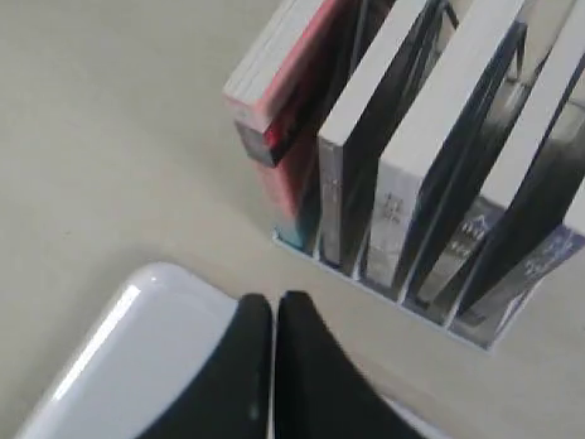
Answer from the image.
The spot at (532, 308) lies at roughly 40.4 cm from the camera.
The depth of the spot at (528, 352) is 39.6 cm.
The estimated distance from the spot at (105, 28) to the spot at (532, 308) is 40.5 cm.
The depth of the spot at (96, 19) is 53.5 cm.
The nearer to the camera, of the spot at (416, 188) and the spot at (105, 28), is the spot at (416, 188).
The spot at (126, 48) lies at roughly 51.9 cm from the camera.
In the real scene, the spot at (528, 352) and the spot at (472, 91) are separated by 22.3 cm, point to point.
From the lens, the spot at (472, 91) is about 23.2 cm away.
